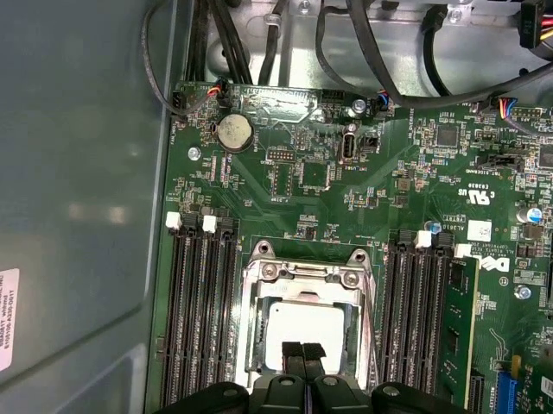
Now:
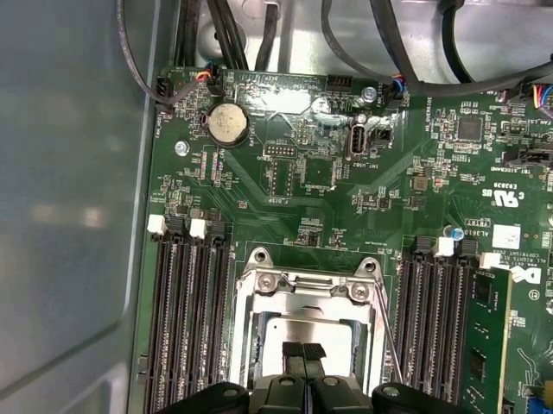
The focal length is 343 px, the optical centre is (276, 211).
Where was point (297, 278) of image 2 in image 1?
[296, 267]
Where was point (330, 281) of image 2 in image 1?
[325, 270]
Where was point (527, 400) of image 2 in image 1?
[497, 373]
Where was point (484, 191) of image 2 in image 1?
[460, 190]
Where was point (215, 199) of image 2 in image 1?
[224, 198]
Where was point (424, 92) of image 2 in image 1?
[406, 105]
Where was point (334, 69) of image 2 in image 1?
[328, 83]
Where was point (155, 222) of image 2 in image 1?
[172, 219]
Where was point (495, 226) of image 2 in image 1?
[470, 221]
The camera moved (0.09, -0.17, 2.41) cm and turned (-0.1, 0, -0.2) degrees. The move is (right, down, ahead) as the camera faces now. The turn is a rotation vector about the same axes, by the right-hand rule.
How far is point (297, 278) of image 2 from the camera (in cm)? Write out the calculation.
Match in image 1: (296, 267)
Lens distortion: small
Without the rotation = (296, 267) rotated by (0.1, 0, 0.2) degrees = (296, 266)
Parallax in y = 266 − 278 = -12 px
Pixels from centre = 266 − 211 = 55 px
Depth = (focal length × move down − pixels from centre × move ahead) / parallax = (343 × (-0.17) − 55 × 2.41) / (-12) = (-58.31 − 132.55) / (-12) = -190.86 / (-12) = 15.9 cm
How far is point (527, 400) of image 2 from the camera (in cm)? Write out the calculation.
Match in image 1: (497, 373)
Lens distortion: small
Without the rotation = (497, 373) rotated by (0.1, 0, 0.2) degrees = (496, 373)
Parallax in x = 496 − 527 = -31 px
Pixels from centre = 496 − 276 = 220 px
Depth = (focal length × move right − pixels from centre × move ahead) / parallax = (343 × 0.09 − 220 × 2.41) / (-31) = (30.87 − 530.2) / (-31) = -499.33 / (-31) = 16.1 cm
